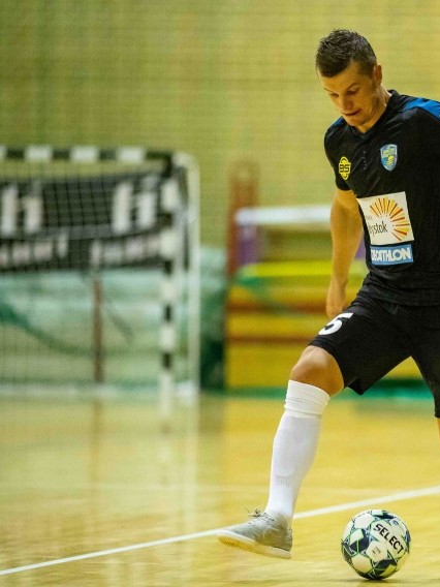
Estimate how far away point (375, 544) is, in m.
9.102
